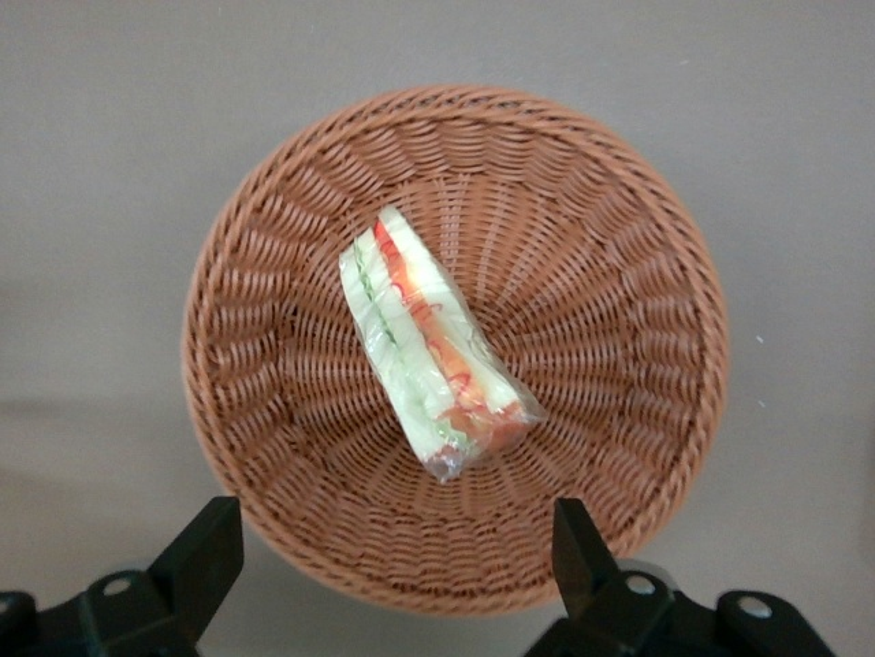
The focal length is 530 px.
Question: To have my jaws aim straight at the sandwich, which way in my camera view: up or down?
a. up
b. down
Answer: a. up

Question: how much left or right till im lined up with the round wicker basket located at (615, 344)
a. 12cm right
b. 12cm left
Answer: a. 12cm right

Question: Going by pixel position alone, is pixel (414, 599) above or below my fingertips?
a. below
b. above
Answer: a. below

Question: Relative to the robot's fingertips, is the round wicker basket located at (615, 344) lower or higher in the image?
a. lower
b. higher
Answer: b. higher

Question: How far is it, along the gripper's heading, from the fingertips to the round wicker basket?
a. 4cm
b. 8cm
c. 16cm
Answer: c. 16cm

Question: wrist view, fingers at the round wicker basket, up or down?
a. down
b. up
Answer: b. up

